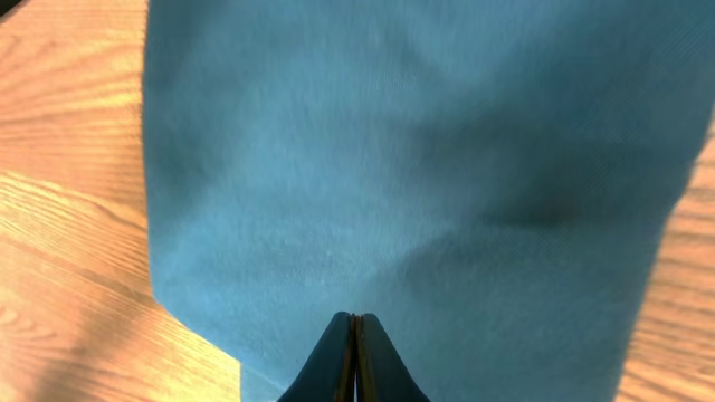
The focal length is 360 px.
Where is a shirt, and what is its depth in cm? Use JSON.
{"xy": [425, 168], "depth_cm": 16.5}
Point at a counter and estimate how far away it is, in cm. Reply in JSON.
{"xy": [67, 246], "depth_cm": 32.8}
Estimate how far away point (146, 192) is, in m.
0.262
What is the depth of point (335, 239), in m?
0.194
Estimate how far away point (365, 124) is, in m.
0.172
